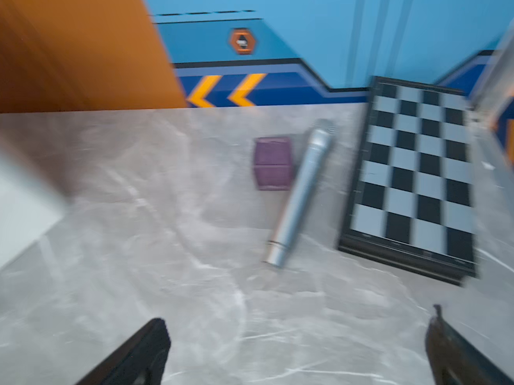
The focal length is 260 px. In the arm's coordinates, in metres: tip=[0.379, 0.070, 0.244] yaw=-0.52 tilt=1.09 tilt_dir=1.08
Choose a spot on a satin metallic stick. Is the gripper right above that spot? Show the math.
Satin metallic stick: at (300, 193)
Where the gripper would land: (304, 367)
Offset right in the image ≈ -0.004 m
Offset up in the image ≈ 0.188 m
Image right, in the arm's axes = (cos(yaw), sin(yaw)) = (cos(-0.52), sin(-0.52)) = (0.868, -0.497)
Image up, in the arm's axes = (-sin(yaw), cos(yaw)) = (0.497, 0.868)
Move = offset right × image right + offset up × image up = -0.004 × (0.868, -0.497) + 0.188 × (0.497, 0.868) = (0.090, 0.165) m
Target = tip + move = (0.379, 0.070) + (0.090, 0.165) = (0.469, 0.235) m
Length of the move = √(0.090² + 0.165²) = 0.188 m
Lined up (within 0.02 m)? 0.188 ≥ 0.02, so no
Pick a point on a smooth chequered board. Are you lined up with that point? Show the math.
Smooth chequered board: at (414, 173)
Where the gripper would land: (304, 367)
Offset right in the image ≈ 0.158 m
Offset up in the image ≈ 0.214 m
Image right, in the arm's axes = (cos(yaw), sin(yaw)) = (cos(-0.52), sin(-0.52)) = (0.868, -0.497)
Image up, in the arm's axes = (-sin(yaw), cos(yaw)) = (0.497, 0.868)
Move = offset right × image right + offset up × image up = 0.158 × (0.868, -0.497) + 0.214 × (0.497, 0.868) = (0.244, 0.107) m
Target = tip + move = (0.379, 0.070) + (0.244, 0.107) = (0.623, 0.177) m
Length of the move = √(0.244² + 0.107²) = 0.266 m
Lined up (within 0.02 m)? 0.266 ≥ 0.02, so no
